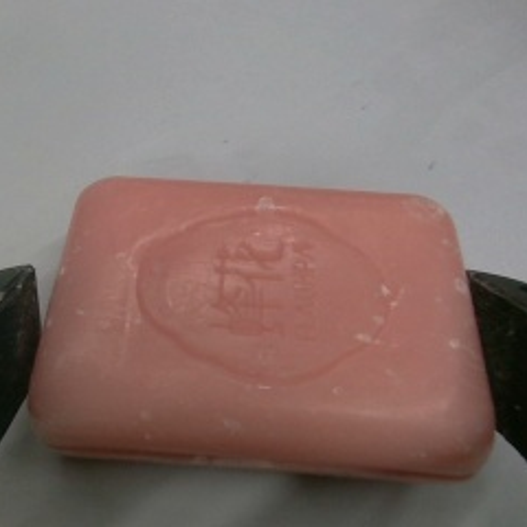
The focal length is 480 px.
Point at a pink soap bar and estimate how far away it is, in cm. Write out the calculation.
Position in the image: (260, 337)
Edges: (50, 313), (477, 342)
Apparent span = √((477 − 50)² + (342 − 313)²) = 428 px
Actual span ≈ 6.6 cm
Depth = focal length × actual span ÷ apparent span = 480 × 6.6 ÷ 428 = 7.4 cm
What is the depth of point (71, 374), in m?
0.070
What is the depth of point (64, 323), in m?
0.074
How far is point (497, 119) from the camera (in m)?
0.141
